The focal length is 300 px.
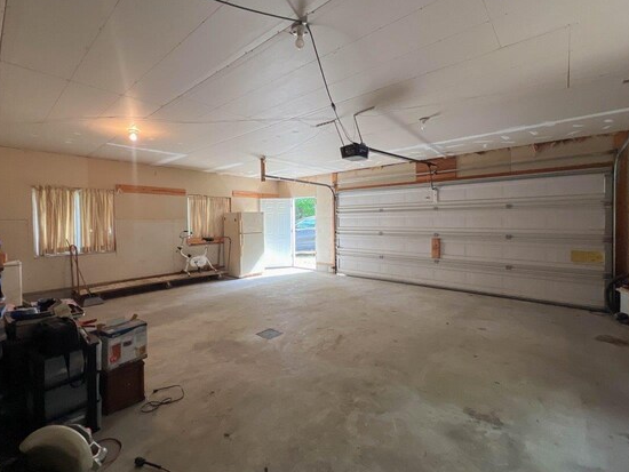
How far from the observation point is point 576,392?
257 centimetres

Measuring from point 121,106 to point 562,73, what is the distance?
4.29 meters

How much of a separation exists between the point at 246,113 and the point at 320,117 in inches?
35.5

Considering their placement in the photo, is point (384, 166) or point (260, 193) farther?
point (260, 193)

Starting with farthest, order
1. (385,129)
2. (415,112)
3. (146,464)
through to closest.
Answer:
(385,129)
(415,112)
(146,464)

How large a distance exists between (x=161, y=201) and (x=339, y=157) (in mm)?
4113

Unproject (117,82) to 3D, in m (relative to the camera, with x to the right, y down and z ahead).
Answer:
(-1.79, -1.39, 2.53)

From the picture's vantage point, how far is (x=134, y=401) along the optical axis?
2272mm

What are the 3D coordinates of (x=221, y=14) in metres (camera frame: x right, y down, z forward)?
(-0.57, -1.36, 1.73)

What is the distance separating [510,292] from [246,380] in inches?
195

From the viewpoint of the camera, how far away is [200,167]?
6.81 m

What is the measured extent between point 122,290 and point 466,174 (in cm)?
697

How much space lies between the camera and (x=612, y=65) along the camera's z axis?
254 centimetres

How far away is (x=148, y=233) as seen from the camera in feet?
20.9

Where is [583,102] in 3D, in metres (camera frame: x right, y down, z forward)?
(2.91, -1.46, 3.34)

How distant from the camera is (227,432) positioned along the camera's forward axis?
2002 millimetres

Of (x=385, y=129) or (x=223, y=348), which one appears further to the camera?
(x=385, y=129)

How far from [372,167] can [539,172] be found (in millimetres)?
3180

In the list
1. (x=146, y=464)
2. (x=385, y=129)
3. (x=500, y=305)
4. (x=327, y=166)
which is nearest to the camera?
(x=146, y=464)

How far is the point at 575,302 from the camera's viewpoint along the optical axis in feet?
16.2

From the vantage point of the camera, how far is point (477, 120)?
12.8 ft

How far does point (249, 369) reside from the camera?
282 centimetres

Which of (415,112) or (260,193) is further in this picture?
(260,193)
